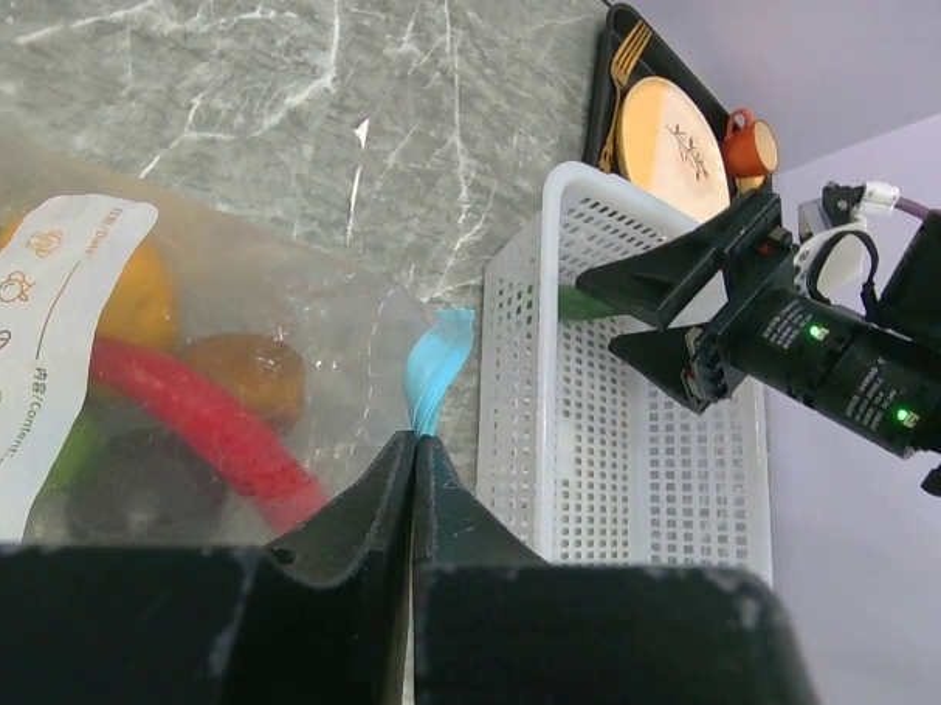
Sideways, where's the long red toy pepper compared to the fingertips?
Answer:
The left/right displacement of the long red toy pepper relative to the tool tip is 12.7 cm left.
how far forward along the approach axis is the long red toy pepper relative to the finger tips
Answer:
The fingertips would come level with the long red toy pepper after a forward move of 9.2 cm.
